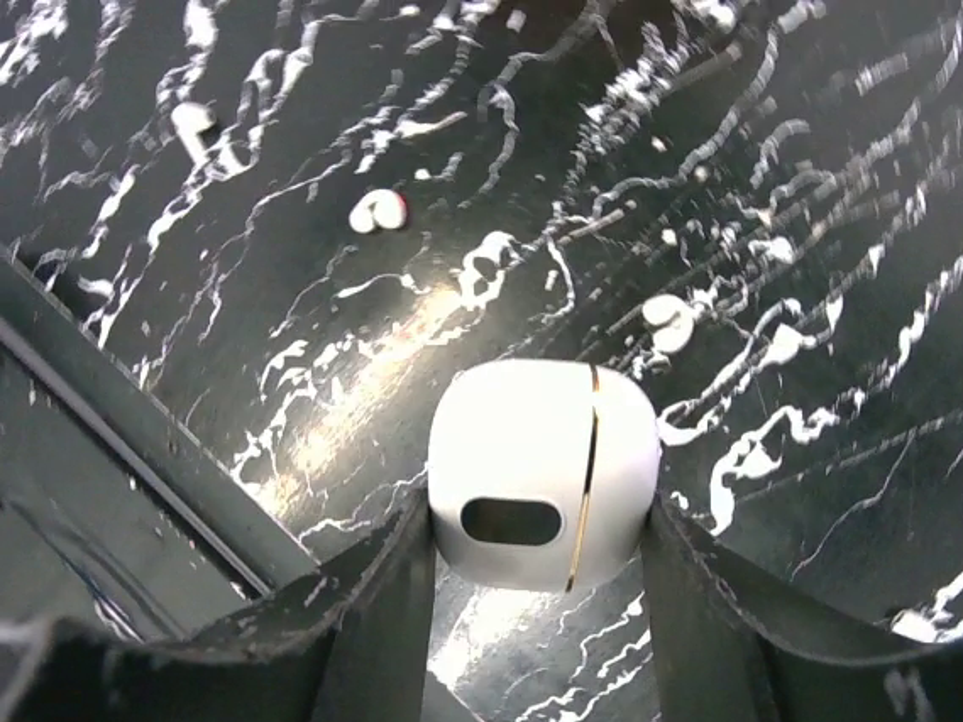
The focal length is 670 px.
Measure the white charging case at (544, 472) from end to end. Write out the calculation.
True span ≈ 4.7 cm
Endpoints: (544, 361), (544, 590)
Span in the image = 590 − 361 = 229 px
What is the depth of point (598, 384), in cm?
12.5
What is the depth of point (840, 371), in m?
0.332
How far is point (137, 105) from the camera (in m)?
0.375
